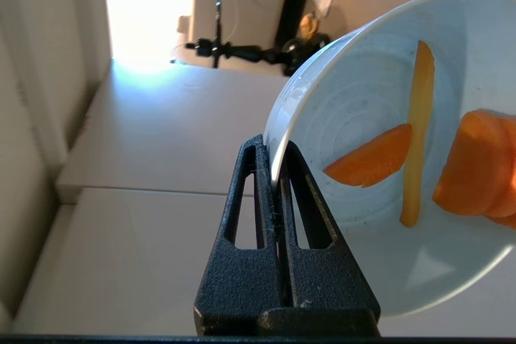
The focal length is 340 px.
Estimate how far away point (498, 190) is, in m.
0.153
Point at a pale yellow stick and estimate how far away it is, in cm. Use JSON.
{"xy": [420, 104], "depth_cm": 16.7}
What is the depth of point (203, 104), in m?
0.625
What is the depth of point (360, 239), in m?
0.193
